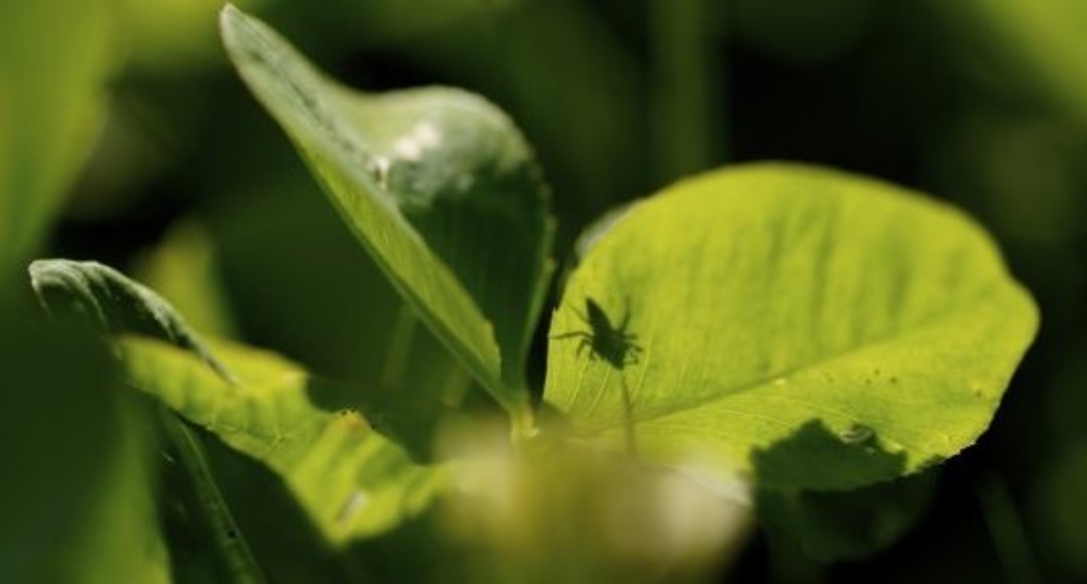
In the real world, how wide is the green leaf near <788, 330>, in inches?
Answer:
Roughly 0.6 in.
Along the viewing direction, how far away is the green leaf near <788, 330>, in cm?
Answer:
Estimated at 12.2 cm.
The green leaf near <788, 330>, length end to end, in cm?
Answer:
I make the green leaf near <788, 330> about 2.1 cm.
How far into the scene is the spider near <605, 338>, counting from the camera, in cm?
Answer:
11.8 cm or so.
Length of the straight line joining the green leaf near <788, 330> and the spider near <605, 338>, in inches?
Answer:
The distance is about 0.4 in.
